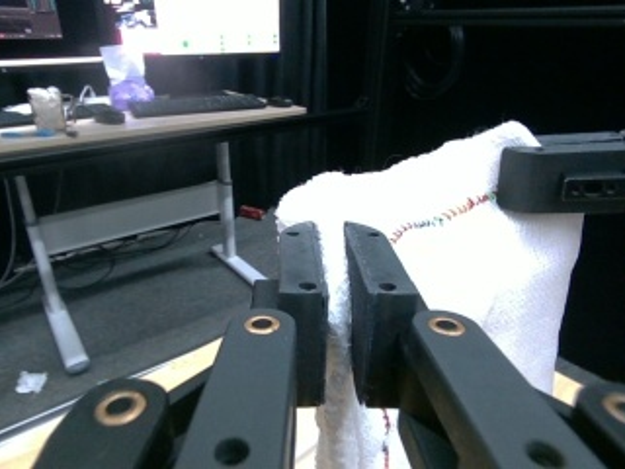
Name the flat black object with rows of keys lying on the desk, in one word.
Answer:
Keyboard
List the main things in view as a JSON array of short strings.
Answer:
["robot grippers", "white cloth", "desk", "monitors", "keyboard", "cables", "black curtain"]
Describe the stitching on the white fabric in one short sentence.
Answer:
It has a line of multicoloured stitching that includes red.
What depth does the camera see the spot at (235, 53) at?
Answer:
1597mm
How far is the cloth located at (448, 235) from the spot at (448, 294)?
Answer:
20mm
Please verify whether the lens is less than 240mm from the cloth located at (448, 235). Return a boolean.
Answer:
true
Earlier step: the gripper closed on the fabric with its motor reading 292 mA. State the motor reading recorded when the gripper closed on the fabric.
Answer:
292 mA
